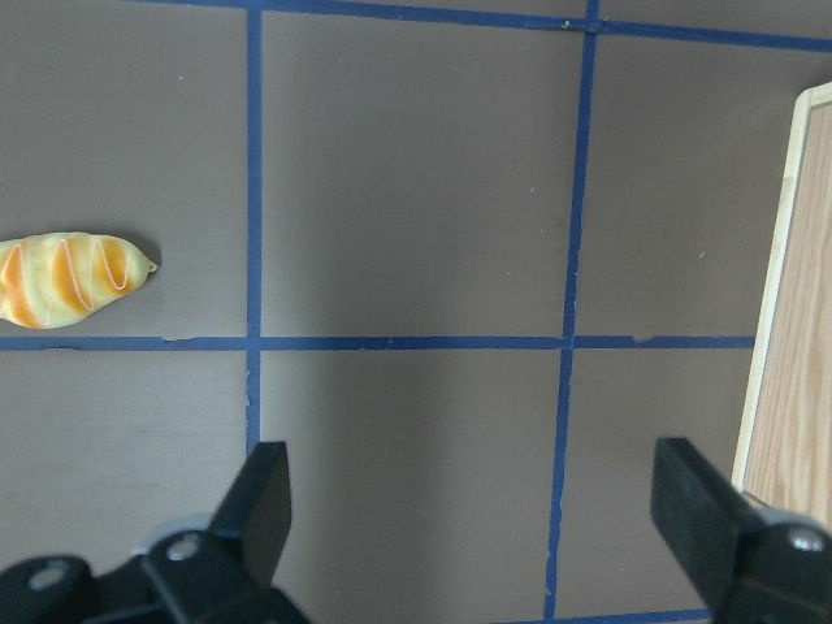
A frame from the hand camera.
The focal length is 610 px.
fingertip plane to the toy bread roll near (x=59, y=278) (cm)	22.3
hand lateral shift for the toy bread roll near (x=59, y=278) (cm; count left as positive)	24.7
